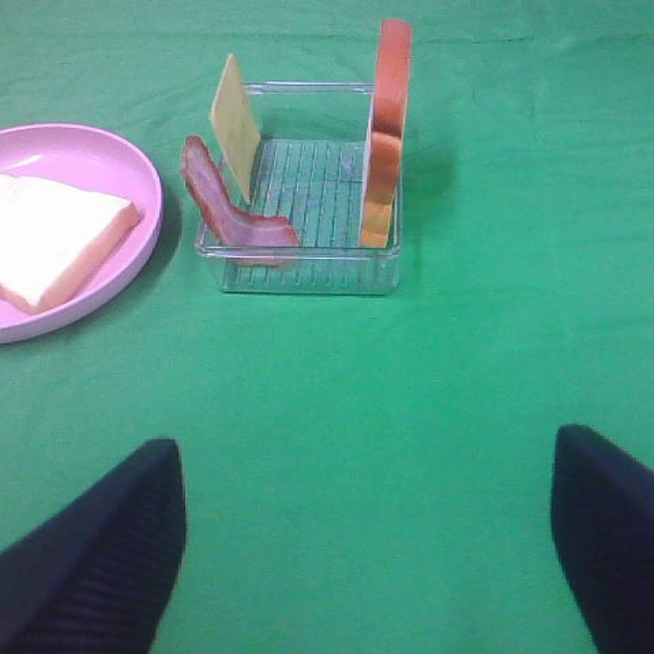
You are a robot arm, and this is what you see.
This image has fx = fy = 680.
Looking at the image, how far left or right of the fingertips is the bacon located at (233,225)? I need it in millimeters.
Maybe 82 mm left.
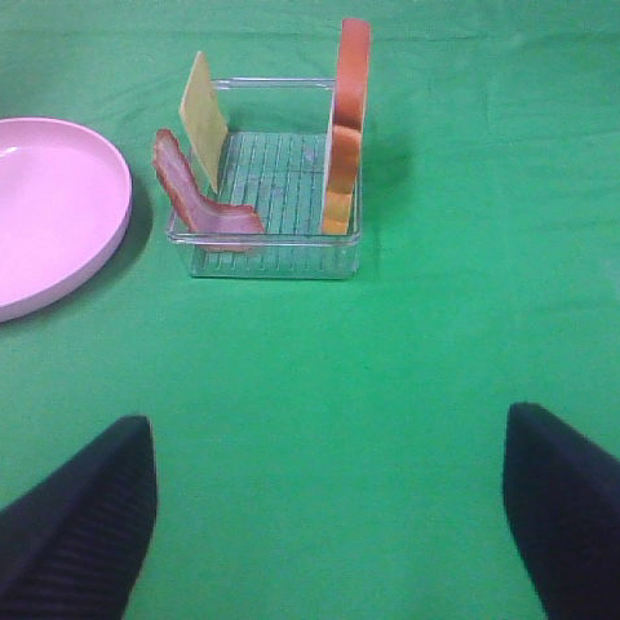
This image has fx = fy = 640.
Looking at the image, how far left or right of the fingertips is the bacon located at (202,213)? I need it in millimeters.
Maybe 83 mm left.
